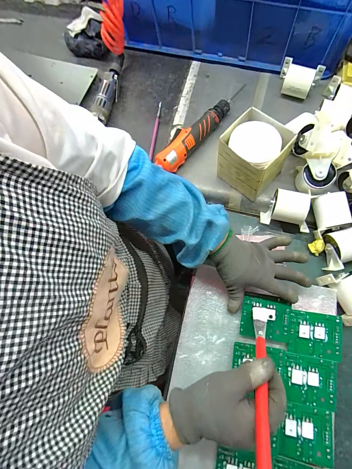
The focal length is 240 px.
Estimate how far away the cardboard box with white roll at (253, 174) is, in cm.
48.5
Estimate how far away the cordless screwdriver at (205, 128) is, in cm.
54.8
